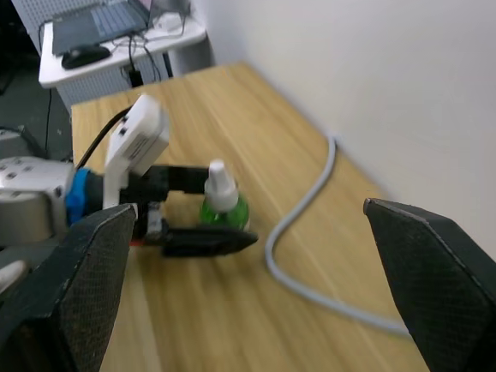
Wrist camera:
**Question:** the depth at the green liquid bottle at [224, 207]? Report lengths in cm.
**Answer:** 29.1 centimetres

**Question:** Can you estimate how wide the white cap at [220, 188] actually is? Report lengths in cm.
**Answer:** 2.6 centimetres

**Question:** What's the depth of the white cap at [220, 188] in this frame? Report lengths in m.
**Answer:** 0.282 metres

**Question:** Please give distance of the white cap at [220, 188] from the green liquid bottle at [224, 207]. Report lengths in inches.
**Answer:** 0.8 inches

